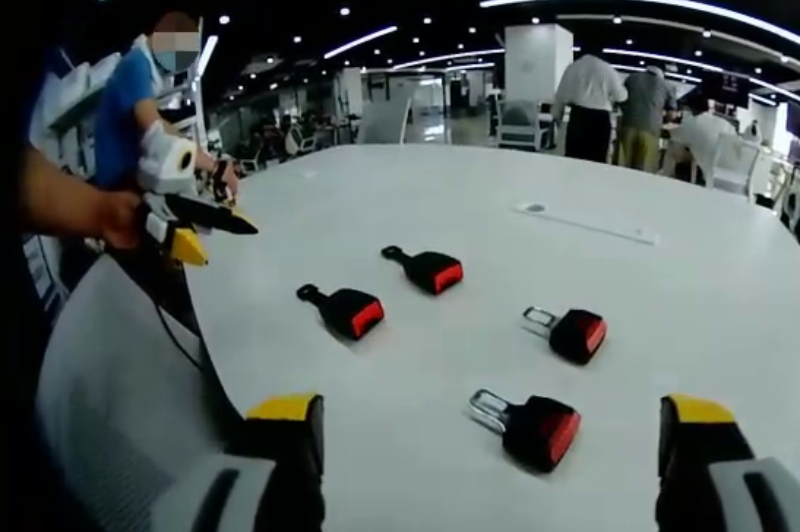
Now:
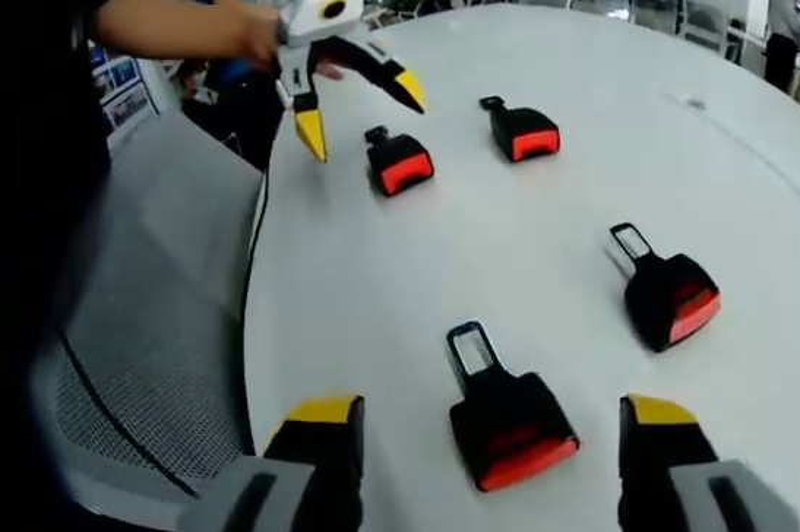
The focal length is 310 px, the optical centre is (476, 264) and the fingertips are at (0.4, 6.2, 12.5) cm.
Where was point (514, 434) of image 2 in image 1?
[548, 421]
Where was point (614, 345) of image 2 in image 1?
[558, 371]
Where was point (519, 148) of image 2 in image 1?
[438, 282]
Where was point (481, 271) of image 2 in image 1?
[457, 364]
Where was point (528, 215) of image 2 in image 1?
[465, 324]
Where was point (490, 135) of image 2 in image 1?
[405, 277]
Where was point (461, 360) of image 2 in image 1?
[487, 411]
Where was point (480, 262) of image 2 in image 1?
[453, 360]
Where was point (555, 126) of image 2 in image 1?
[456, 261]
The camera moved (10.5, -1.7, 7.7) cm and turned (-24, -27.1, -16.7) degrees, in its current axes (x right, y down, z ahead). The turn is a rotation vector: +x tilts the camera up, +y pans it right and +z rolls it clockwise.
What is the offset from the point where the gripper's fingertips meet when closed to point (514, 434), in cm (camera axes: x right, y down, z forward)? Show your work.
In image 1: (548, 421)
Lens distortion: significant, but it mostly cancels in the depth
Without the rotation = (548, 421) rotated by (24, 27.1, 16.7) degrees = (673, 332)
Disparity in x = 673 - 514 = 159 px
Pixels from centre = 673 - 476 = 197 px
Depth = (focal length * move right - pixels from centre * move ahead) / disparity = (310 * 10.5 - 197 * 7.7) / 159 = (3255 - 1516.9) / 159 = 1738.1 / 159 = 10.9 cm
Right of the camera ≈ 1.5 cm
Down from the camera ≈ 6.7 cm
From the fingertips = (right, down, depth) - fingertips = (1.5, 6.7, 10.9) - (0.4, 6.2, 12.5) = (1.1, 0.5, -1.6) cm
Between the fingers? yes
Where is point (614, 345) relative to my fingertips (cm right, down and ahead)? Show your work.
In image 1: (558, 371)
Lens distortion: too large to triangulate
Depth by eye ≈ 16.0 cm
Right of the camera ≈ 7.9 cm
Down from the camera ≈ 4.6 cm
From the fingertips = (right, down, depth) - fingertips = (7.9, 4.6, 16.0) - (0.4, 6.2, 12.5) = (7.5, -1.6, 3.5) cm
Between the fingers? no
